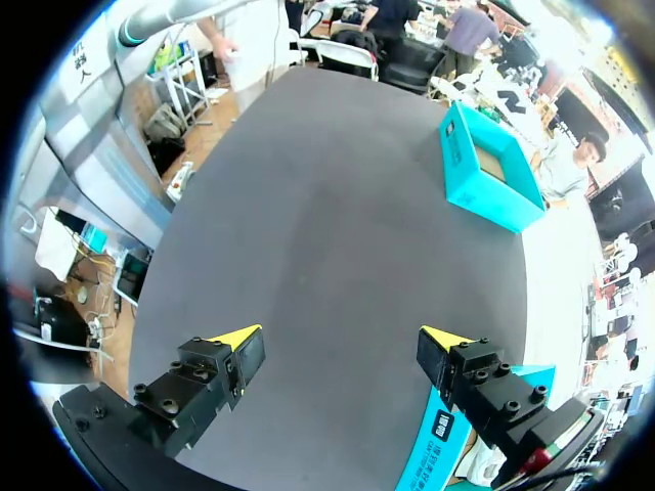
Question: Can you tell how far point (427, 75) is from the camera?
[A] 4.343 m
[B] 2.371 m
[C] 1.294 m
Answer: [C] 1.294 m

Question: How far from point (207, 115) is point (427, 75)?
[A] 1.001 m
[B] 9.178 m
[C] 2.095 m
[D] 4.385 m
Answer: [C] 2.095 m

Question: Estimate the true distance between point (368, 419) and point (200, 122).
[A] 2.373 m
[B] 4.924 m
[C] 10.217 m
Answer: [A] 2.373 m

Question: How far from the camera would you say point (313, 298) is?
[A] 0.793 m
[B] 0.379 m
Answer: [B] 0.379 m

Question: quick q: point (368, 419) under 0.13 m from the cam?
[A] Yes
[B] No
Answer: [B] No

